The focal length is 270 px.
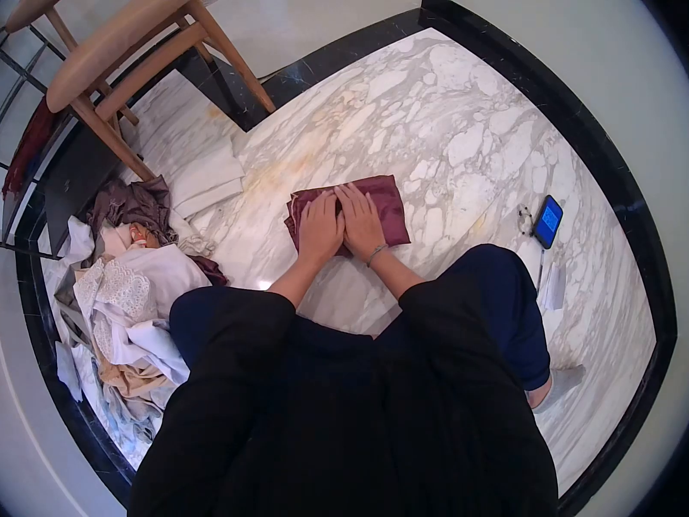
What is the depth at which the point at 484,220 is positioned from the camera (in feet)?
2.024

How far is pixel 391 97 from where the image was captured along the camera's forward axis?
667 mm

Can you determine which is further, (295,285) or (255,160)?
(255,160)

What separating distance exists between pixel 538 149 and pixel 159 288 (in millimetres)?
1129

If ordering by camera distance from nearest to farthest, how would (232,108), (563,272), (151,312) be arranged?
(151,312) → (563,272) → (232,108)

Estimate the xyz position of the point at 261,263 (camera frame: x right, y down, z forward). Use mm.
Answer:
(-192, 13, 599)

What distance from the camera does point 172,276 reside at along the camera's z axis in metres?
0.472

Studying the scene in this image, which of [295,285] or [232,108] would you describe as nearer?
[295,285]

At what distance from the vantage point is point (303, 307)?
0.585 meters

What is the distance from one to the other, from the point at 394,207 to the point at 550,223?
0.492 meters

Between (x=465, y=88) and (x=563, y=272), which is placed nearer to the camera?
(x=563, y=272)

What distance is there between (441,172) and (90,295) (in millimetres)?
890

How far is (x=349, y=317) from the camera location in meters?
0.586

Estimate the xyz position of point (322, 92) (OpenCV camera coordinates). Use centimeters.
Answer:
(-5.4, -49.0, 66.9)

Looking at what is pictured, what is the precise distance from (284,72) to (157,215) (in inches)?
23.18

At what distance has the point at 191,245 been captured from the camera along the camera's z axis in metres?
0.572

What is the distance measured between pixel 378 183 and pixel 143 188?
611 millimetres

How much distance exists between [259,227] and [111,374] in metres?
0.569

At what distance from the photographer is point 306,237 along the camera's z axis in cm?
49.5

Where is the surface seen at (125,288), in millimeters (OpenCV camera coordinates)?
(-407, 61, 368)

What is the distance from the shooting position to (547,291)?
580mm

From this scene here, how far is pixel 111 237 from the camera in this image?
0.490 m

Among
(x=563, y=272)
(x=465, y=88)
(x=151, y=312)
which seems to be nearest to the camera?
(x=151, y=312)
